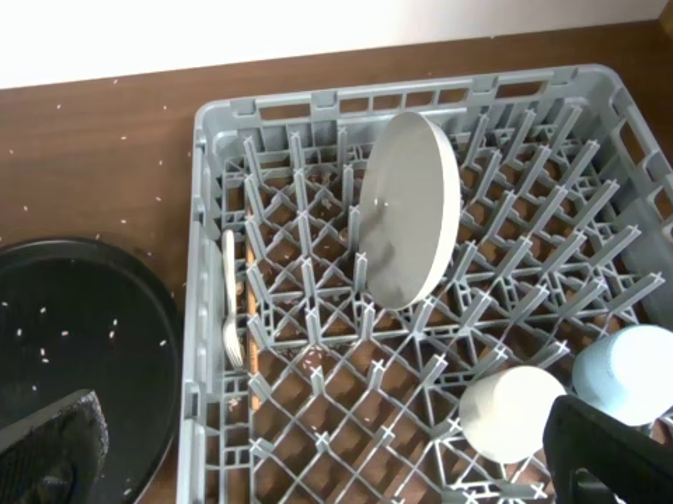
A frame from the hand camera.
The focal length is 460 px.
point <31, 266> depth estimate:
53.3 cm
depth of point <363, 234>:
52.6 cm
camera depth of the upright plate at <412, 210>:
42.8 cm
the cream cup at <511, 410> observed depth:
36.4 cm
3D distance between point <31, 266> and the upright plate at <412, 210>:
45.7 cm
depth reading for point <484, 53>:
71.2 cm
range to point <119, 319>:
50.1 cm
